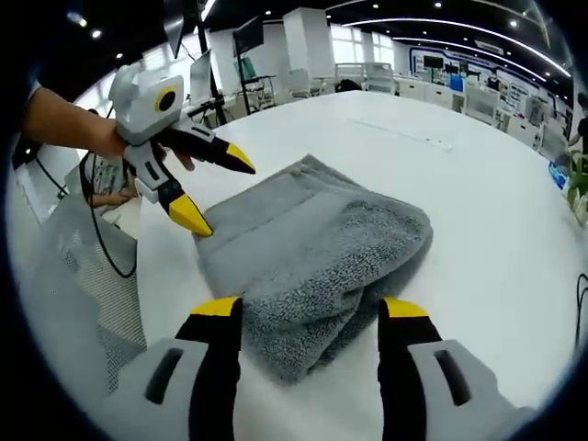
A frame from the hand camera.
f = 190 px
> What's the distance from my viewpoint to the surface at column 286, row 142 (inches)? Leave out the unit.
16.9
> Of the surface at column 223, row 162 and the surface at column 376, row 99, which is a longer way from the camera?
surface at column 376, row 99
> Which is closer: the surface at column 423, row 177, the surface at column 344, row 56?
surface at column 423, row 177
